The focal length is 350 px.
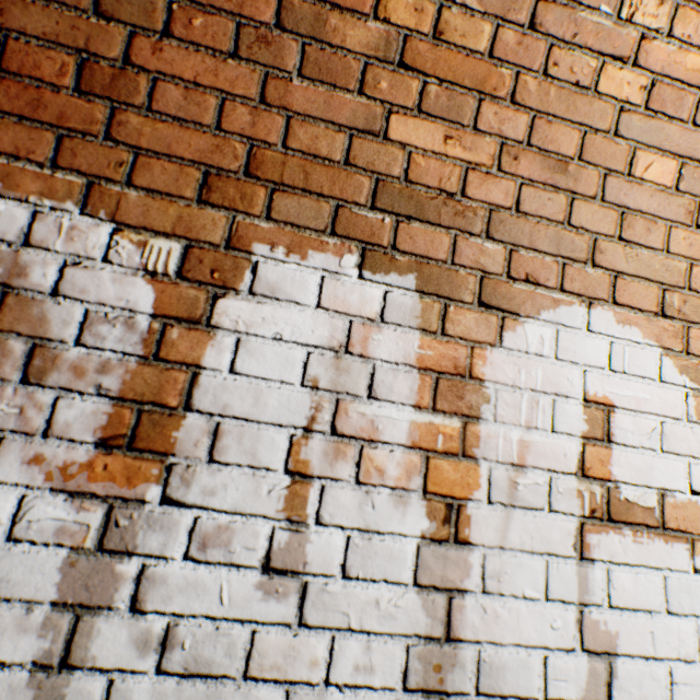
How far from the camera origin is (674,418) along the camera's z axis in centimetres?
93

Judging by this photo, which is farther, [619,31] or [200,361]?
[619,31]

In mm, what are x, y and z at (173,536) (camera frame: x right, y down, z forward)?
(-344, 363, 682)

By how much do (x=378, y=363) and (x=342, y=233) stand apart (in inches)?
12.9

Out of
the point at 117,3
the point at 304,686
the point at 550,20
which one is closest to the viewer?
the point at 304,686

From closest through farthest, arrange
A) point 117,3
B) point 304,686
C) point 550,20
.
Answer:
point 304,686 < point 117,3 < point 550,20

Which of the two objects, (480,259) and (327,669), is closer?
(327,669)

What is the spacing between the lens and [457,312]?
875mm

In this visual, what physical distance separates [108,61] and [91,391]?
75cm

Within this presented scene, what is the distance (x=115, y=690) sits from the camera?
615mm

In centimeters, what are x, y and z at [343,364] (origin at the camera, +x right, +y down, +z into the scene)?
(-1, 3, 81)

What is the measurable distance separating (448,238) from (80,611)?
109 cm

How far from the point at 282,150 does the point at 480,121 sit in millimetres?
528

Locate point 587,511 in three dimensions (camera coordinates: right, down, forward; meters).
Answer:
(0.57, 0.39, 0.84)

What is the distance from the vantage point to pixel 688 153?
3.29 ft

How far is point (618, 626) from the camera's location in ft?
2.61

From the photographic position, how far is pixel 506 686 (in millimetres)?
728

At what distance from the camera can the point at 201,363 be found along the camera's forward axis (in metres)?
0.75

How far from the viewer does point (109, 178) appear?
2.56ft

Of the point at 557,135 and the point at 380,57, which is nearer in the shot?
the point at 380,57

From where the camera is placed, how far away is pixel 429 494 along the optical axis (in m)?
0.78

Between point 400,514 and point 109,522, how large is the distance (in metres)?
0.58

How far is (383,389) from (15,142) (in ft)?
3.18
